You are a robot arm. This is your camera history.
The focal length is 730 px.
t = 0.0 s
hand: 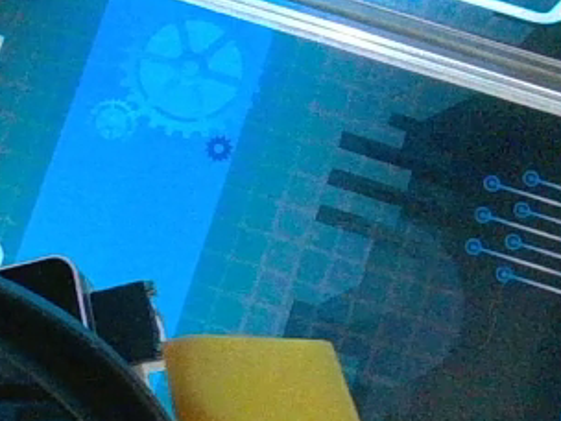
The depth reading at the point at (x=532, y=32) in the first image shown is 80.2 cm.
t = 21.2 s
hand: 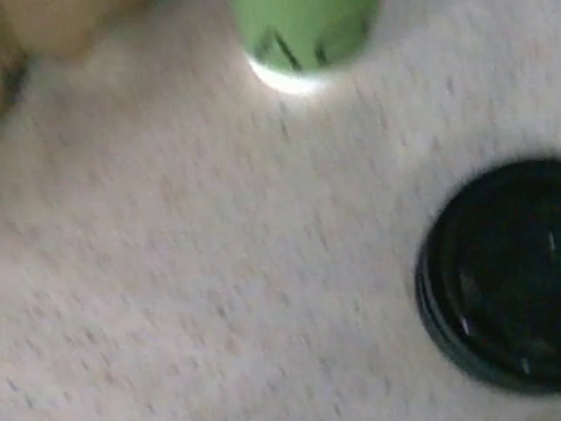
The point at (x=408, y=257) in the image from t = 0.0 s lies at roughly 80.7 cm from the camera.
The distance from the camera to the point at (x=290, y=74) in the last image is 35.0 cm.
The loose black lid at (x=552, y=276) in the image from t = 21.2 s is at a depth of 29.4 cm.
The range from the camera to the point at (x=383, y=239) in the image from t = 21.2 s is 32.9 cm.
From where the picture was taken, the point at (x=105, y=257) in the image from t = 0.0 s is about 76.6 cm away.
